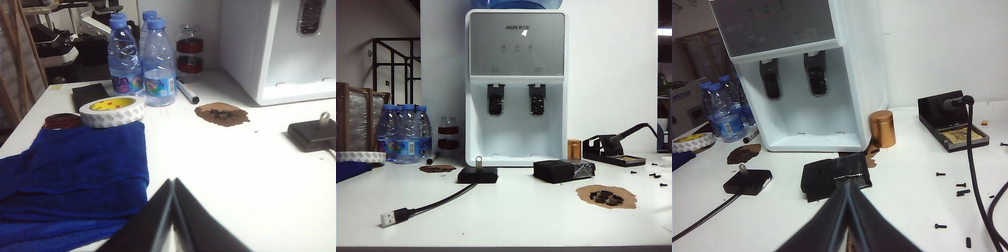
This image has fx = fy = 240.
### How far does the camera sit from the blue cloth at x=79, y=177?
The camera is 30.5 cm from the blue cloth at x=79, y=177.

### I'd like to know the distance between the blue cloth at x=79, y=177 and the surface at x=294, y=232.
25.4 cm or so.

### Between the surface at x=294, y=232 and the surface at x=226, y=16, which is nearer the lens?
The surface at x=294, y=232 is nearer.

### What is the depth value of the surface at x=272, y=15?
The surface at x=272, y=15 sits about 36.5 cm away.

